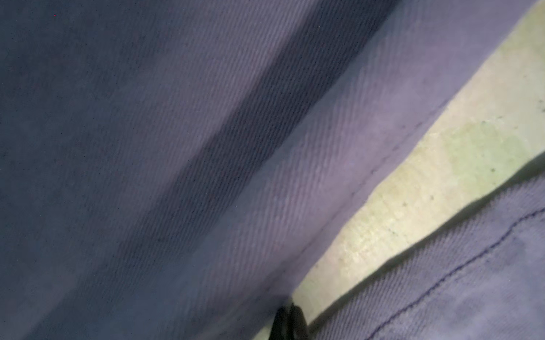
Let me know the depth of the strip located at x=523, y=258. Report lengths in millimeters. No need to be exact. Answer: 89 mm
how far away is the spot at pixel x=306, y=332 from the strip located at x=523, y=258
Report lengths in millimeters. No need to be exact. Answer: 90 mm
Need depth of the spot at pixel x=306, y=332 from the camera. Report lengths in millimeters. No need to be exact. Answer: 76 mm
Does the spot at pixel x=144, y=109 fall at a range of less than 100 mm from the camera? Write 1 for yes and 0 for no. Answer: 1
What depth does the camera see the spot at pixel x=431, y=264 at in millimeters? No need to be exact. Answer: 90 mm
Report the point-to-point distance between the spot at pixel x=216, y=213 and the spot at pixel x=431, y=264. Report lengths in millimeters. No need to be exact. Answer: 83 mm
Guess how far the spot at pixel x=74, y=280 is from the lens. Report lengths in millimeters. No need to be exact. Answer: 92 mm
